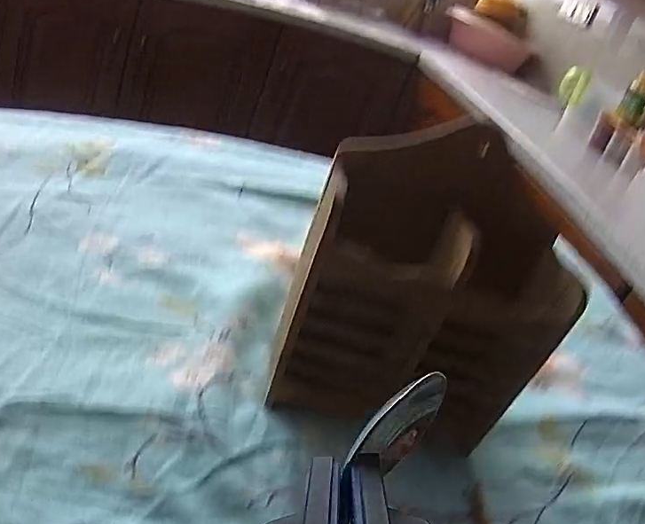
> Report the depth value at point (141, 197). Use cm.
approximately 45.7 centimetres
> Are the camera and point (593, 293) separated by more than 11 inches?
yes
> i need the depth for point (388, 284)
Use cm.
approximately 27.3 centimetres
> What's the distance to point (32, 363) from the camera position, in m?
approximately 0.285 metres
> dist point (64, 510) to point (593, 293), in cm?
approximately 59.0 centimetres
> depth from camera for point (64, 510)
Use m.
approximately 0.224 metres
